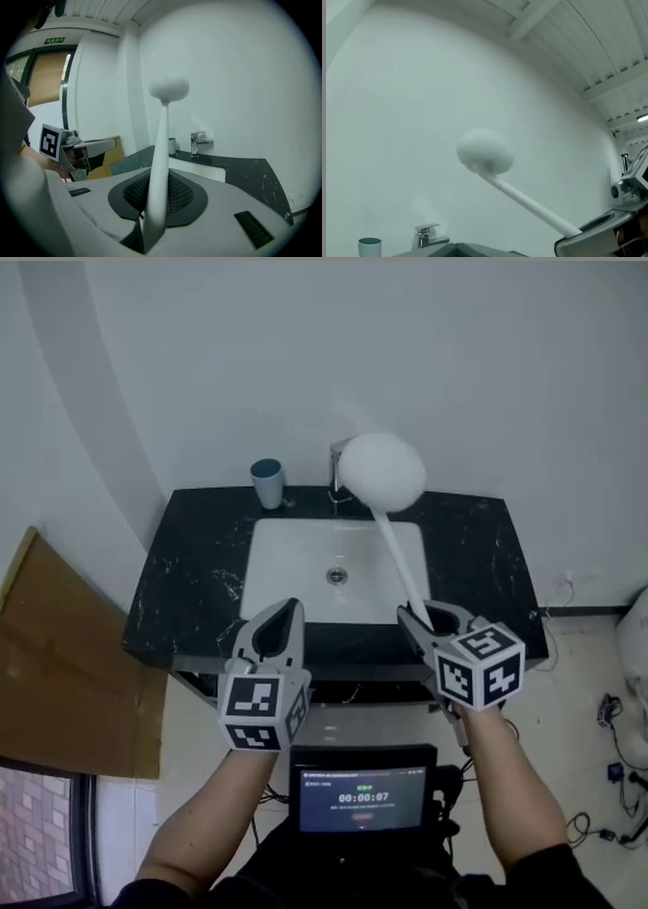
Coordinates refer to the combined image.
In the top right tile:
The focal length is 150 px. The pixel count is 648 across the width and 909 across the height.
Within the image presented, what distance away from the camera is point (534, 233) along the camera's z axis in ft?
2.683

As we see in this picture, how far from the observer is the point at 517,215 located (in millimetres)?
783

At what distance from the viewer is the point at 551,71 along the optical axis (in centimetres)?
195.3

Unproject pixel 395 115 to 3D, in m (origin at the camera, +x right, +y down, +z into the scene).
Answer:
(-0.415, -0.081, 0.605)

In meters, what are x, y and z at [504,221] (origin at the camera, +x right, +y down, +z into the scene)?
(0.118, 0.512, 0.716)

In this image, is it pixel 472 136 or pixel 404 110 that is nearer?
pixel 472 136

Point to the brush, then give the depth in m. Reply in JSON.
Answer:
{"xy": [485, 153], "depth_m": 0.247}

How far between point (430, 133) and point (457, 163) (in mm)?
202

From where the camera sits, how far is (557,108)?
63.59 inches

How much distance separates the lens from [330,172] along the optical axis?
34.9cm

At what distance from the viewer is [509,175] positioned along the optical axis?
2.823 ft

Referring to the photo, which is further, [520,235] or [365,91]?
[520,235]

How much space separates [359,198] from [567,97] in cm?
228.2

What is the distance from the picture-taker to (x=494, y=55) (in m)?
1.290

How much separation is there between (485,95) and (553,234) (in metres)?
1.160

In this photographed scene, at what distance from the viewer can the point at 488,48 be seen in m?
1.288

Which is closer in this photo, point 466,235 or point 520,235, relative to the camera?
point 466,235

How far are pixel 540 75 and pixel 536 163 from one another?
1080 millimetres
